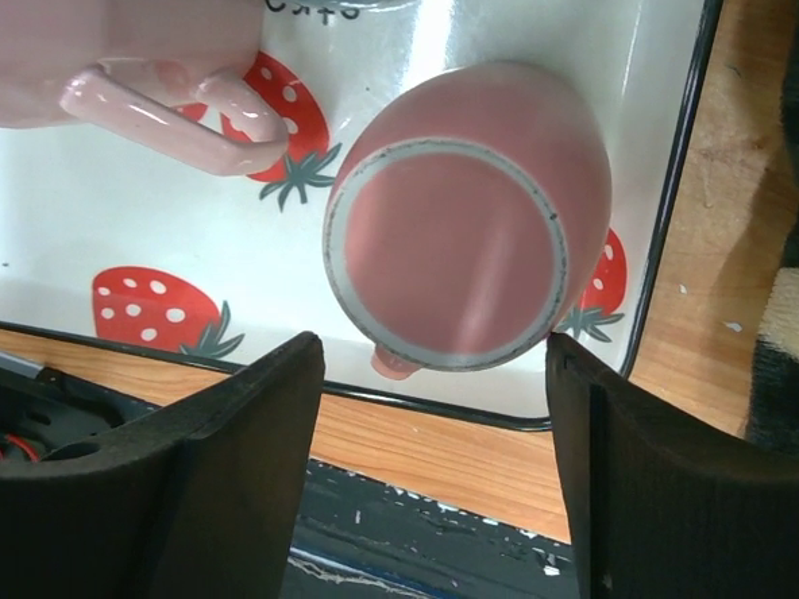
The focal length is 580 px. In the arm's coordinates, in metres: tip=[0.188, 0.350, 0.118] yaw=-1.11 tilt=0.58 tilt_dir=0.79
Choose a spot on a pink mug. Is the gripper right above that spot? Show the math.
Pink mug: at (467, 228)
Spot straight below the gripper: (432, 347)
Error right in the image ≈ 0.011 m
Error up in the image ≈ 0.035 m
Image right, in the arm's axes = (cos(yaw), sin(yaw)) = (cos(-1.11), sin(-1.11)) = (0.445, -0.896)
Image up, in the arm's axes = (-sin(yaw), cos(yaw)) = (0.896, 0.445)
Move = error right · image right + error up · image up = 0.011 · (0.445, -0.896) + 0.035 · (0.896, 0.445) = (0.036, 0.006) m
New position = tip + move = (0.188, 0.350) + (0.036, 0.006) = (0.224, 0.356) m
Distance to move = √(0.036² + 0.006²) = 0.036 m
Lined up (within 0.02 m)? 0.036 ≥ 0.02, so no
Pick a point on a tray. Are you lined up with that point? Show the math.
Tray: at (50, 217)
Spot straight below the gripper: (432, 347)
Error right in the image ≈ -0.208 m
Error up in the image ≈ 0.004 m
Image right, in the arm's axes = (cos(yaw), sin(yaw)) = (cos(-1.11), sin(-1.11)) = (0.445, -0.896)
Image up, in the arm's axes = (-sin(yaw), cos(yaw)) = (0.896, 0.445)
Move = error right · image right + error up · image up = -0.208 · (0.445, -0.896) + 0.004 · (0.896, 0.445) = (-0.089, 0.188) m
New position = tip + move = (0.188, 0.350) + (-0.089, 0.188) = (0.099, 0.538) m
Distance to move = √((-0.089)² + 0.188²) = 0.208 m
Lined up (within 0.02 m)? 0.208 ≥ 0.02, so no
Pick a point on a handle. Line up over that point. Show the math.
Handle: at (109, 105)
Spot straight below the gripper: (432, 347)
Error right in the image ≈ -0.094 m
Error up in the image ≈ 0.059 m
Image right, in the arm's axes = (cos(yaw), sin(yaw)) = (cos(-1.11), sin(-1.11)) = (0.445, -0.896)
Image up, in the arm's axes = (-sin(yaw), cos(yaw)) = (0.896, 0.445)
Move = error right · image right + error up · image up = -0.094 · (0.445, -0.896) + 0.059 · (0.896, 0.445) = (0.011, 0.110) m
New position = tip + move = (0.188, 0.350) + (0.011, 0.110) = (0.199, 0.460) m
Distance to move = √(0.011² + 0.110²) = 0.111 m
Lined up to begin with (within 0.02 m)? 0.111 ≥ 0.02, so no
